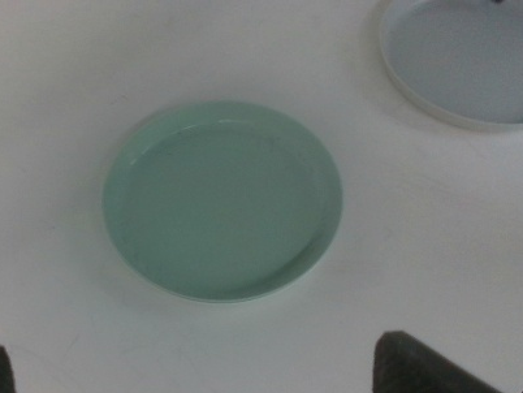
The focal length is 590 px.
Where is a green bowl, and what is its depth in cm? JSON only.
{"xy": [224, 184], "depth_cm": 49.1}
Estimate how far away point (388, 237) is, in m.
0.459
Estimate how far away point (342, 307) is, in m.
0.432
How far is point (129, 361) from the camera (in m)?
0.419
